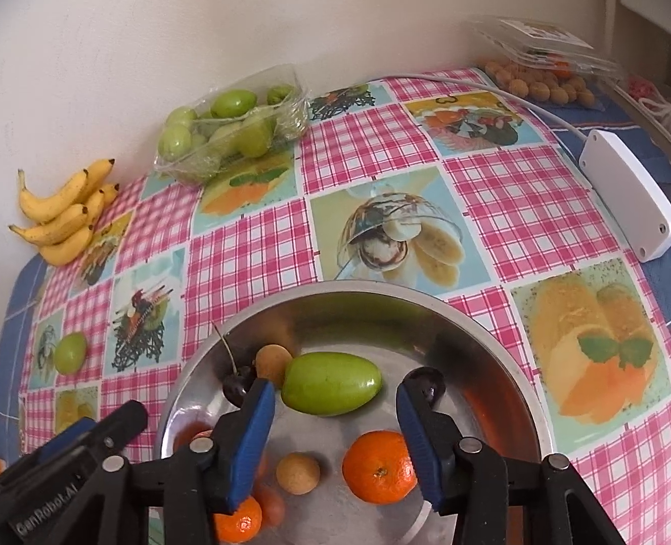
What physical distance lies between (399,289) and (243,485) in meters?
0.130

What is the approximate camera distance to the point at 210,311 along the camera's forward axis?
0.239 metres

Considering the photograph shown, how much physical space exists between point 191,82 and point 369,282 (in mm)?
371

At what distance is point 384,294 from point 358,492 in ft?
0.351

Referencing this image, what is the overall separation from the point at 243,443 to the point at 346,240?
0.591 feet

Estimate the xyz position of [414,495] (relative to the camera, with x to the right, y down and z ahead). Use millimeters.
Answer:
(45, 124, 138)

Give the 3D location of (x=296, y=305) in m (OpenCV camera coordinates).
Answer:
(-0.023, 0.020, 0.185)

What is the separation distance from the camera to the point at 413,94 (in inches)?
12.73

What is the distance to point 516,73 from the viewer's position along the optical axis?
28.4 centimetres

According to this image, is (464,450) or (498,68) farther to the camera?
(498,68)

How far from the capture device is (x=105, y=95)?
0.971 feet

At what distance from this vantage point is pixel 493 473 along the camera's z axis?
0.186 ft

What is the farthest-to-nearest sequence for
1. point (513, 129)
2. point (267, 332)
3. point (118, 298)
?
point (118, 298)
point (513, 129)
point (267, 332)

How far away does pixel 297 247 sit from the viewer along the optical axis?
9.61 inches

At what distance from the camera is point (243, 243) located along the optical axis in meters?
0.263

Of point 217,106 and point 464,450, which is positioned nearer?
point 464,450

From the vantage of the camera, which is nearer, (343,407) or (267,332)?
(343,407)

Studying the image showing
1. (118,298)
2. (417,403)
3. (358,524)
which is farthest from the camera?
(118,298)

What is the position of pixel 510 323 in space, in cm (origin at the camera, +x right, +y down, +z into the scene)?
(11.1, 3.0, 17.3)

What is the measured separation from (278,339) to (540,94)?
388 millimetres

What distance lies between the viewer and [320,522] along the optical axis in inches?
5.55

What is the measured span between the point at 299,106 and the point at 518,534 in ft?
1.223

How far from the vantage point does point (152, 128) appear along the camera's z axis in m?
0.366
